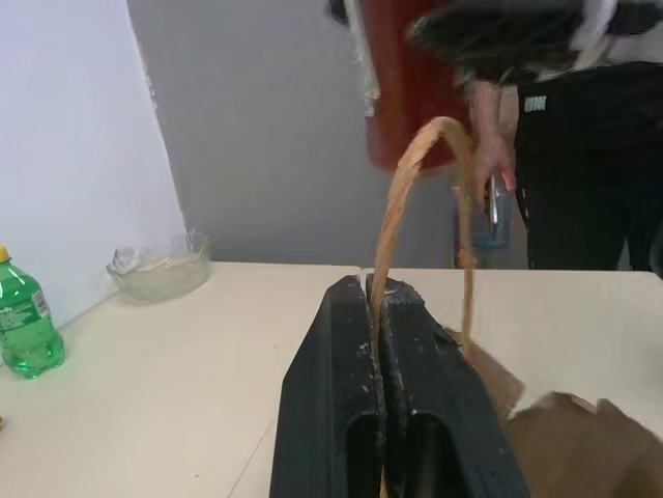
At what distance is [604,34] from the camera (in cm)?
18.2

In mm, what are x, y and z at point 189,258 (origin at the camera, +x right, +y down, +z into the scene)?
(-244, 14, 699)

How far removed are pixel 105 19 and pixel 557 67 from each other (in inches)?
29.02

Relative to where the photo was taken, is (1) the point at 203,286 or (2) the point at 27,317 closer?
(2) the point at 27,317

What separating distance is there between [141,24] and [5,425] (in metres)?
0.64

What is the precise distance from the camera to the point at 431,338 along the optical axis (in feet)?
0.23

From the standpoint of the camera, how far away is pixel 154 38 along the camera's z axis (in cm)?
70.3

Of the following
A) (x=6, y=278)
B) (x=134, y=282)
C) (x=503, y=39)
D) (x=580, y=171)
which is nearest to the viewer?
(x=503, y=39)

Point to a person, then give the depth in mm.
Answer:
(580,157), 866 mm

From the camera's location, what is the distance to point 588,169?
34.19 inches

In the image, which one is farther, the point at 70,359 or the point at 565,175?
the point at 565,175

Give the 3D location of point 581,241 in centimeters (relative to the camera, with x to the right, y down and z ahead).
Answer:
(55.4, -2.1, 88.9)

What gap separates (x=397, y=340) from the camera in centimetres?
6.8

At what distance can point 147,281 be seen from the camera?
0.62 meters

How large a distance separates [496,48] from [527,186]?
83.1cm

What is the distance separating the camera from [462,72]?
18.1 cm

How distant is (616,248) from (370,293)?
3.325 feet

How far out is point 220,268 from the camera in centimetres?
73.6
